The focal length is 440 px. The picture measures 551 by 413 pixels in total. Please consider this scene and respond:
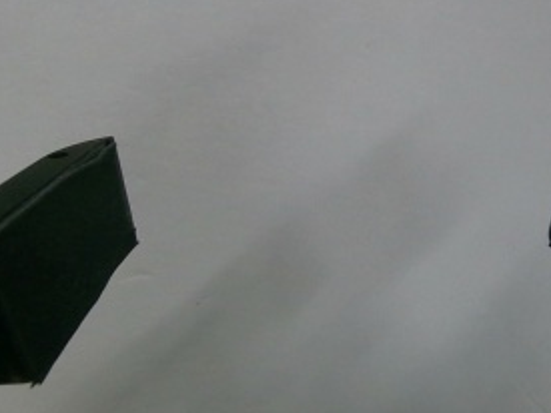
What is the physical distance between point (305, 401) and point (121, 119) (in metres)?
0.119

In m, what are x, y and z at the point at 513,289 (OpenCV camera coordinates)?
(0.084, 0.029, 0.146)

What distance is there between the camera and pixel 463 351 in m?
0.140

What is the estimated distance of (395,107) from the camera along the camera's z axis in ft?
0.555

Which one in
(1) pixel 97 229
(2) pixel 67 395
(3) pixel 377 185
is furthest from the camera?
(3) pixel 377 185

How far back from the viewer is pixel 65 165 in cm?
7.7

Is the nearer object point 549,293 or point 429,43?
point 549,293

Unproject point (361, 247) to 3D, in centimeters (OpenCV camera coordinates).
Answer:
(3.1, 1.4, 15.2)

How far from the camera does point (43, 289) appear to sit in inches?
2.77

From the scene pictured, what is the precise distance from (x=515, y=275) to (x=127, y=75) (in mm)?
164

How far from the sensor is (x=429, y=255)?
0.151 metres

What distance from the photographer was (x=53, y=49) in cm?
17.8

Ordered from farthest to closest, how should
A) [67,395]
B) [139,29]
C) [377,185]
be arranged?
[139,29] > [377,185] > [67,395]

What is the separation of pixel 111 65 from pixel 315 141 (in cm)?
8.6

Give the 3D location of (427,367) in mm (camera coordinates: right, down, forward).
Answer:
(50, 53, 139)

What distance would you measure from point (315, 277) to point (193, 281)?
0.134ft

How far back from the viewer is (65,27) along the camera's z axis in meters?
0.181

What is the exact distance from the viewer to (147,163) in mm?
162

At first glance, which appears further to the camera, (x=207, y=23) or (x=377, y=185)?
(x=207, y=23)

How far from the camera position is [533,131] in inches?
6.53

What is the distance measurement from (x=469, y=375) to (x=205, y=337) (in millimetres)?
87

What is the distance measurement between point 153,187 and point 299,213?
0.173 ft
